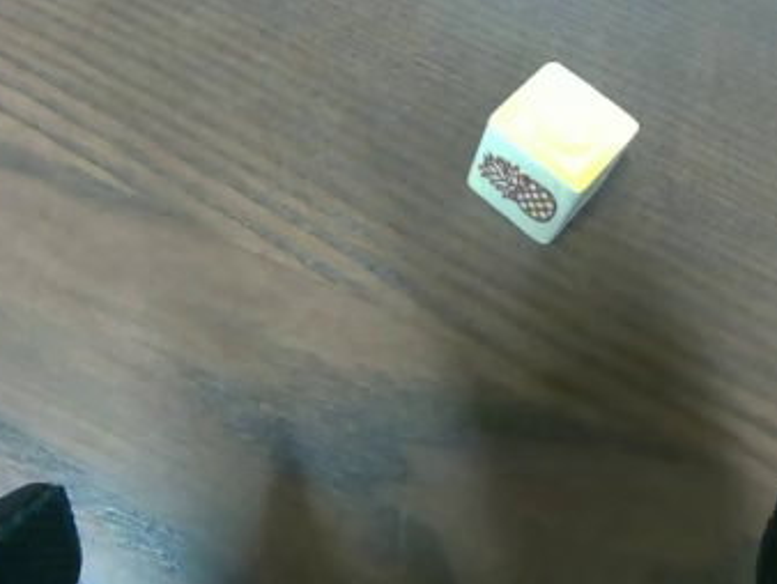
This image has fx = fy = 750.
In order to align with the cube seen at 557,136, should the arm translate left or right? Answer in a sentence. Relative to my fingers, the cube seen at 557,136 is on my right.
Report the cube seen at 557,136's offset above or below the gripper's aim line in the end effector's frame. Answer in a sentence. Seen from the wrist camera, the cube seen at 557,136 sits off the gripper axis vertically, at 0.8 inches up.
How far is it, along the gripper's heading, from the fingertips to the cube seen at 557,136? Answer in a sentence. The forward distance from the fingertips along the approach axis to the cube seen at 557,136 is 4.2 inches.
